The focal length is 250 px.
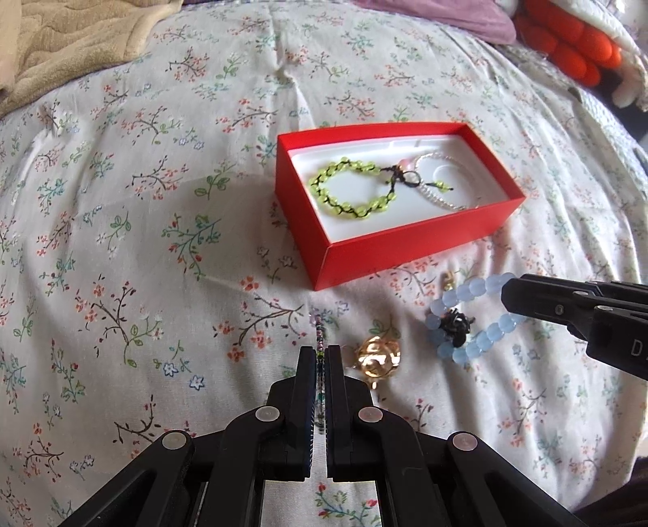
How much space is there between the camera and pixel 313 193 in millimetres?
190

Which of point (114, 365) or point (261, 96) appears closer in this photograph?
point (114, 365)

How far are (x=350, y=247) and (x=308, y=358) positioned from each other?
7.3cm

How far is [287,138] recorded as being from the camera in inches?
7.44

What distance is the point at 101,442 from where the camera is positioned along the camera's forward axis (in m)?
0.132

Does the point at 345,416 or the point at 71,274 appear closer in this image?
the point at 345,416

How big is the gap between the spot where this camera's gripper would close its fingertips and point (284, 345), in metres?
0.057

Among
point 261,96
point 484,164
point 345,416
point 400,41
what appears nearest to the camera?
point 345,416

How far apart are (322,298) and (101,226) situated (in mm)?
196

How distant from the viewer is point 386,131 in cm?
21.6

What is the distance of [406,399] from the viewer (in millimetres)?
179

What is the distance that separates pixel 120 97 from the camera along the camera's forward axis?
274 millimetres

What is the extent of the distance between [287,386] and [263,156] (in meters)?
0.206

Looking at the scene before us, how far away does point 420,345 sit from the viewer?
19.6 centimetres

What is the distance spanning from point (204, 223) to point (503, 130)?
397 millimetres

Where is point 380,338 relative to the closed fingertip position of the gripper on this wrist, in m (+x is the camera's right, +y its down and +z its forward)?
(0.038, 0.009, 0.063)

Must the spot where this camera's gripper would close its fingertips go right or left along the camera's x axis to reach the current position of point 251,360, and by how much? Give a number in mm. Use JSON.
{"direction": "left", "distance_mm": 44}

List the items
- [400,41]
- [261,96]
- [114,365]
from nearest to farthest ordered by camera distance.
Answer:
[114,365], [261,96], [400,41]

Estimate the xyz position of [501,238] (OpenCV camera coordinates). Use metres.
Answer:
(0.169, -0.033, 0.246)

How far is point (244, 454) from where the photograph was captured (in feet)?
0.200

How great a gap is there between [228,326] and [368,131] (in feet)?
0.571

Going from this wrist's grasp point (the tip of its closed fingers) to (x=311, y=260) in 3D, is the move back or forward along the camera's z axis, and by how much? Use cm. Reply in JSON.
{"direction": "forward", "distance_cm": 5.8}

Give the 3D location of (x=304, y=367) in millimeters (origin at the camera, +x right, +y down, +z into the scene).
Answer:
(-7, 34, 105)

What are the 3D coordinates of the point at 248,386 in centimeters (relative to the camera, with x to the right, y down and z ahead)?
(-4.6, 6.8, 16.6)

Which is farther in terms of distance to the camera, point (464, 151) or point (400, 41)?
point (400, 41)

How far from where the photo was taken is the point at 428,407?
0.175 meters

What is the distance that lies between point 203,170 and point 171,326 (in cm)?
13.2
